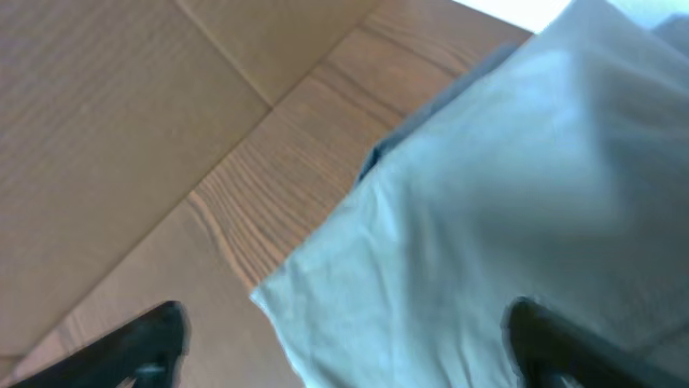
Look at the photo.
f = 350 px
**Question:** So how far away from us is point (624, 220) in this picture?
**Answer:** approximately 19.0 cm

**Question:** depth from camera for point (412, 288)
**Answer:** approximately 22.2 cm

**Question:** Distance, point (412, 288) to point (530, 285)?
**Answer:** approximately 6.8 cm

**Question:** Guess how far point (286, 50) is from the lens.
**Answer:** approximately 36.1 cm

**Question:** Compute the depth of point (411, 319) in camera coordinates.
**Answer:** approximately 21.5 cm

